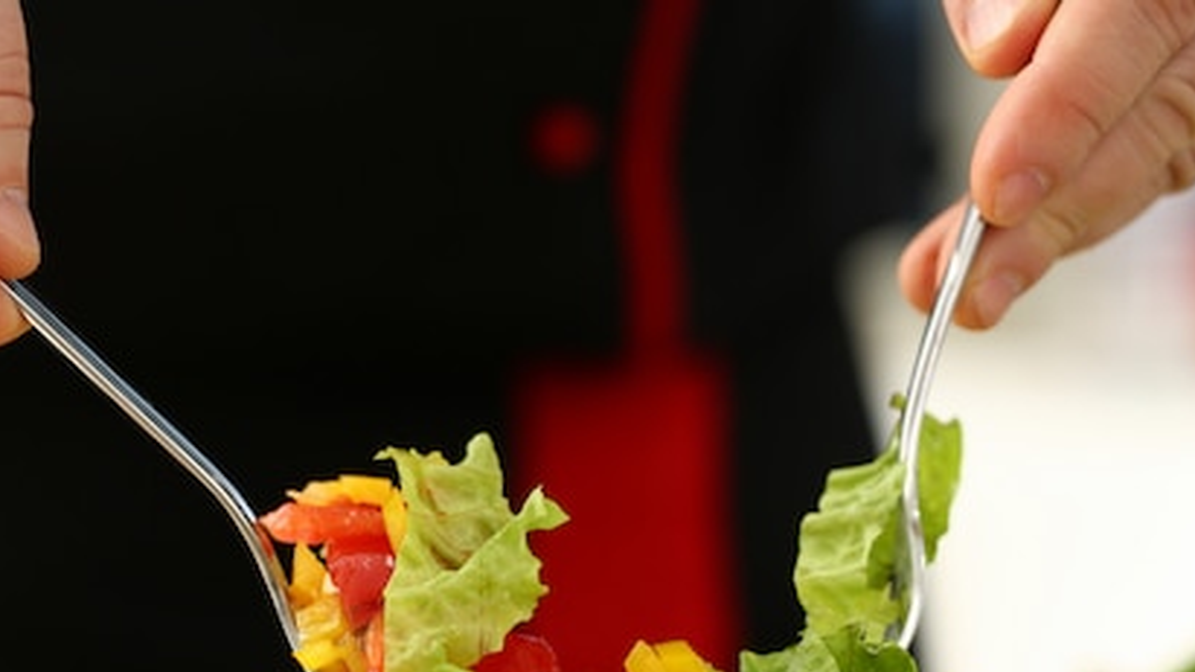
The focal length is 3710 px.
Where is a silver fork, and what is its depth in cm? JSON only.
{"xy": [914, 417], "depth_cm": 74.2}
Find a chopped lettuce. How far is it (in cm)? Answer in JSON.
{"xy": [440, 626], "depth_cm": 66.6}
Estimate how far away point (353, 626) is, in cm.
69.0
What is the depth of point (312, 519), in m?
0.691
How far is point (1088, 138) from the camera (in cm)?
76.5
